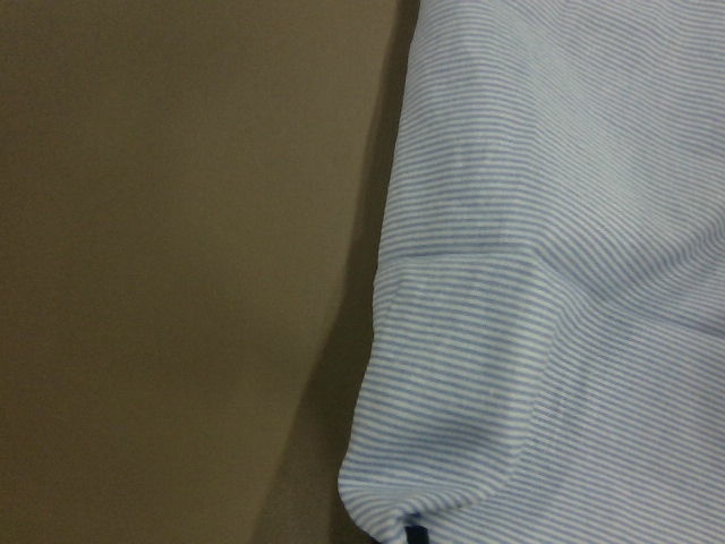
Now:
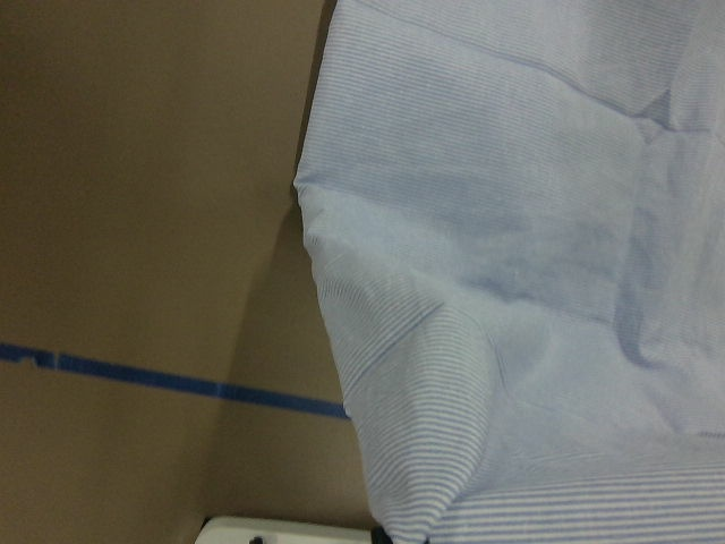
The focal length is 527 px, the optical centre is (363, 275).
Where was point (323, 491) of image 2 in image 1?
out of view
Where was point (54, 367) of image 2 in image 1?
out of view
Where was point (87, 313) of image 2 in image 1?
out of view
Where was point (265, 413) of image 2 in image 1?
out of view
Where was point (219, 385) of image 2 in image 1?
out of view
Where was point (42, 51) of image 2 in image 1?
out of view
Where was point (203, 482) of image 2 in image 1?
out of view
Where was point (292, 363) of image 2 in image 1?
out of view
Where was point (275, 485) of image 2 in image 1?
out of view
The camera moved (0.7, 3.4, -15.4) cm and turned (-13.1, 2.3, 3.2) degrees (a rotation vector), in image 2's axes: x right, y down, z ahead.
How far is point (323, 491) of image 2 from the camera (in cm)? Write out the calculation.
Same point in image 1: out of view, so can't triangulate
Depth ~ 37.0 cm
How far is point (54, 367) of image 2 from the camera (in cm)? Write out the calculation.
Same point in image 1: out of view, so can't triangulate
Depth ~ 32.9 cm
